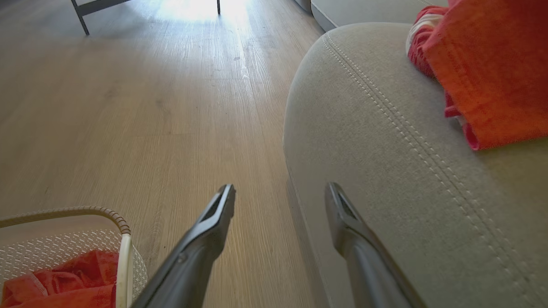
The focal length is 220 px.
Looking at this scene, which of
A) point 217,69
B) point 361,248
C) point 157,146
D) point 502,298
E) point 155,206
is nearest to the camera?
point 361,248

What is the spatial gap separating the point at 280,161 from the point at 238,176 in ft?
0.377

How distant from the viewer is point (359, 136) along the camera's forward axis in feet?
0.686

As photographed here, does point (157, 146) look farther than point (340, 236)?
Yes

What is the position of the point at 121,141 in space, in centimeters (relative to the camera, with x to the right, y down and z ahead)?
(-40.7, -3.5, 59.2)

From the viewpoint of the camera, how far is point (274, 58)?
3.206 feet

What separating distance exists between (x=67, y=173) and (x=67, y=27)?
101.8 cm

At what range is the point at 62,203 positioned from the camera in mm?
461

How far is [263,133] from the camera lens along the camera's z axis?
65.1 centimetres

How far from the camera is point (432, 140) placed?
0.523 ft

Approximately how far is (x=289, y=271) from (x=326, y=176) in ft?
0.792

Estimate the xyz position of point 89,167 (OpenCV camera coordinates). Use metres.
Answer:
(-0.440, 0.033, 0.527)

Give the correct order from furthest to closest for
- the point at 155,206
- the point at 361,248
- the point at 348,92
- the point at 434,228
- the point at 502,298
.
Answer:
the point at 155,206 → the point at 348,92 → the point at 434,228 → the point at 502,298 → the point at 361,248

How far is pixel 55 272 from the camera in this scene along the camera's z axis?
0.320 metres

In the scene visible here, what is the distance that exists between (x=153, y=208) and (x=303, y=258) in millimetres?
322

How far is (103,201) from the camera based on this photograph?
1.547 ft

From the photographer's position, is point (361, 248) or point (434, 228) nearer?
point (361, 248)

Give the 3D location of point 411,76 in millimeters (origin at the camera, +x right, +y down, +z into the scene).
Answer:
(125, -71, 200)

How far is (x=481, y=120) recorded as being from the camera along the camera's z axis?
0.141 meters

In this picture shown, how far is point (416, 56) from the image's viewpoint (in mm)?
199

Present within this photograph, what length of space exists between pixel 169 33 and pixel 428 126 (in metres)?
1.252

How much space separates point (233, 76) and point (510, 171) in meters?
0.840

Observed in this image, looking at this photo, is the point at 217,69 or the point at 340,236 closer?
the point at 340,236
